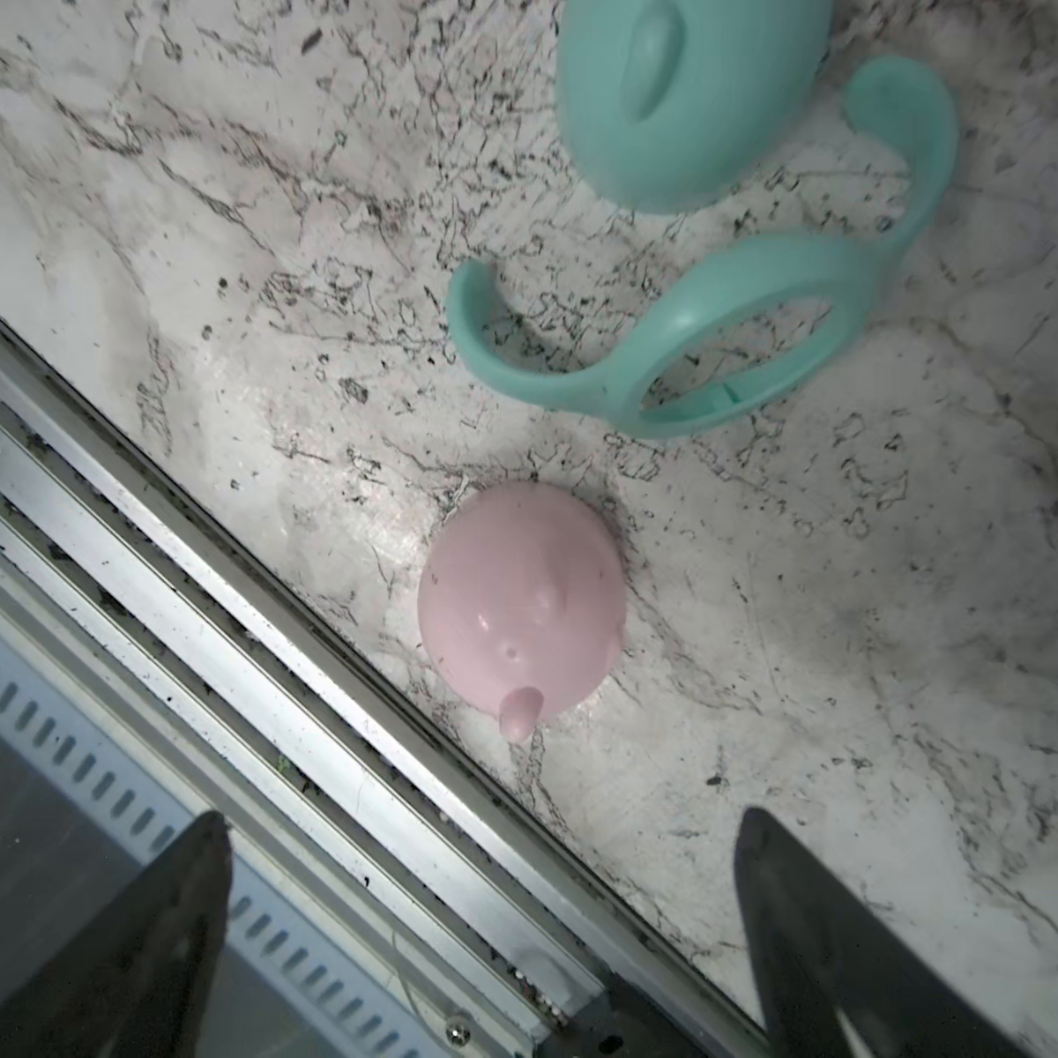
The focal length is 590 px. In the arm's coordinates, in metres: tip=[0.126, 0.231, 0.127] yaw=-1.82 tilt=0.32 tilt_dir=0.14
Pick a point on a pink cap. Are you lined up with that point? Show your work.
Pink cap: pixel (523, 607)
Going straight down, the gripper lands at: (519, 669)
Gap right in the image ≈ 0.001 m
Gap up in the image ≈ 0.016 m
Image right, in the arm's axes = (cos(yaw), sin(yaw)) = (cos(-1.82), sin(-1.82)) = (-0.247, -0.969)
Image up, in the arm's axes = (-sin(yaw), cos(yaw)) = (0.969, -0.247)
Move = gap right × image right + gap up × image up = 0.001 × (-0.247, -0.969) + 0.016 × (0.969, -0.247) = (0.015, -0.005) m
New position = tip + move = (0.126, 0.231) + (0.015, -0.005) = (0.141, 0.226) m
Distance to move = √(0.015² + (-0.005)²) = 0.016 m
Lined up (within 0.02 m)? 0.016 < 0.02, so yes
